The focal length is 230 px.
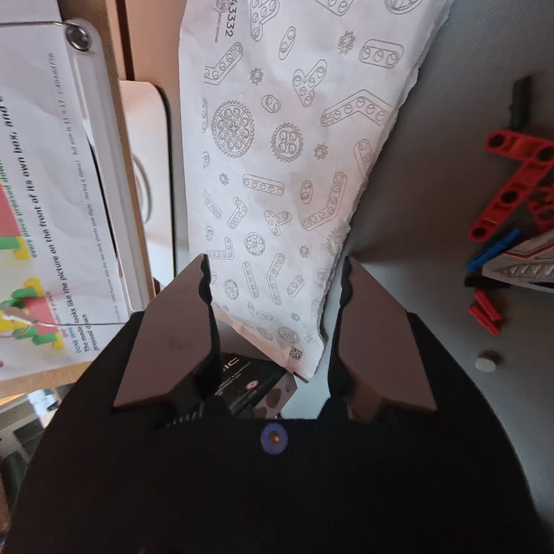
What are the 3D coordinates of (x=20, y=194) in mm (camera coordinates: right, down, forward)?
(-178, -57, 161)

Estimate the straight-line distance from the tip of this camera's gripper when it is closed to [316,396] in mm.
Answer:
137

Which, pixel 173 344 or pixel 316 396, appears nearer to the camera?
pixel 173 344

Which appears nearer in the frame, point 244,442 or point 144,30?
point 244,442

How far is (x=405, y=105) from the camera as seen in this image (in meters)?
0.111

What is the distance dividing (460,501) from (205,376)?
0.062 metres

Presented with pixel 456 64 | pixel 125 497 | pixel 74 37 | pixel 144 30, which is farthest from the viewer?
pixel 144 30

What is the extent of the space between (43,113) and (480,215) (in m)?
0.255

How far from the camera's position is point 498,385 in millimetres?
120

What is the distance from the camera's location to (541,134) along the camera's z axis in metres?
0.088

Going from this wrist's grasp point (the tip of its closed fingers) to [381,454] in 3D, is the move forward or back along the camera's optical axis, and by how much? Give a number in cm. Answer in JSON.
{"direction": "back", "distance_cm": 10.5}

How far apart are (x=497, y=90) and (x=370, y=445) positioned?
135 millimetres

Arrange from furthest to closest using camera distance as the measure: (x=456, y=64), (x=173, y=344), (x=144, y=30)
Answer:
(x=144, y=30)
(x=456, y=64)
(x=173, y=344)

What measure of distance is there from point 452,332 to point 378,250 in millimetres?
59

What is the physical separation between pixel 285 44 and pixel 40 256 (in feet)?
0.726

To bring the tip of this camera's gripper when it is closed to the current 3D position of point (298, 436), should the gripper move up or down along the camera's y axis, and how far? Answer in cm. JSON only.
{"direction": "down", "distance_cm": 4.9}

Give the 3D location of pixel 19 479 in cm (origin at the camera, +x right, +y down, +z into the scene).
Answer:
(-552.9, 434.6, 499.0)

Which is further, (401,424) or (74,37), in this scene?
(74,37)

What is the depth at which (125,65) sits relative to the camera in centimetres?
23.7

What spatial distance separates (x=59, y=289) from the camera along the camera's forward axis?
7.55 inches

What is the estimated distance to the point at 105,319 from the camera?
21.2cm

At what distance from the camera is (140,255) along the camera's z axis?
0.653ft

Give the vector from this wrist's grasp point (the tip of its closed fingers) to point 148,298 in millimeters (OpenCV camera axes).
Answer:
(-118, 35, 62)

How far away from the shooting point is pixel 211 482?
4.4 centimetres

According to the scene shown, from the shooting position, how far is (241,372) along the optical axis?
0.224 m

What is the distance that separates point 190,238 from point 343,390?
0.630ft

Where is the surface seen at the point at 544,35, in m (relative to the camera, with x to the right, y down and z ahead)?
(0.094, -0.085, 0.082)
